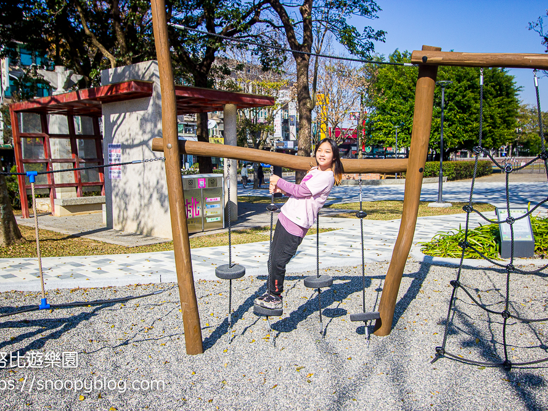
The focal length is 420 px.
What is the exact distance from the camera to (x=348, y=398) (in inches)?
122

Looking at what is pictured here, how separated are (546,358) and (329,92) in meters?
31.1

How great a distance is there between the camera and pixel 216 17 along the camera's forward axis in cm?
1324

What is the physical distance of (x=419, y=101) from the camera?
3957 mm

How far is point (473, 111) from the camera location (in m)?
34.6

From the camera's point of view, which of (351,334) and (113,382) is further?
(351,334)

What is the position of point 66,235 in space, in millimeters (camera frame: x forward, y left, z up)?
(10062, 4937, -720)

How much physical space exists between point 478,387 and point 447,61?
9.18 feet

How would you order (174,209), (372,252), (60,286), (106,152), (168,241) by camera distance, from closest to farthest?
1. (174,209)
2. (60,286)
3. (372,252)
4. (168,241)
5. (106,152)

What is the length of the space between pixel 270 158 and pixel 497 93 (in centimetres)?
4043

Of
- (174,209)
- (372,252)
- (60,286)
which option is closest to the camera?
(174,209)

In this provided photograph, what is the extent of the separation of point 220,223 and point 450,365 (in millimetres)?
7836

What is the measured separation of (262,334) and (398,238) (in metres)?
1.69

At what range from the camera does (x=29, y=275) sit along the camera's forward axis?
637 centimetres

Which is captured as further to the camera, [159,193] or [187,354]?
[159,193]

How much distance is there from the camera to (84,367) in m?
3.57

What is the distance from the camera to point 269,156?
4.06m

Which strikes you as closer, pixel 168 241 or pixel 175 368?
pixel 175 368

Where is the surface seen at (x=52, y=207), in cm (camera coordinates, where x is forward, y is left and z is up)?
(1410, 741, -6)

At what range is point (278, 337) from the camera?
423cm

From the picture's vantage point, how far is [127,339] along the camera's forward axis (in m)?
4.16

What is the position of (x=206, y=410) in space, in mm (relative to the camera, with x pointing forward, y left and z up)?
(2960, 478, -1448)

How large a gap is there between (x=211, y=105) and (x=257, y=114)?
25.5 m
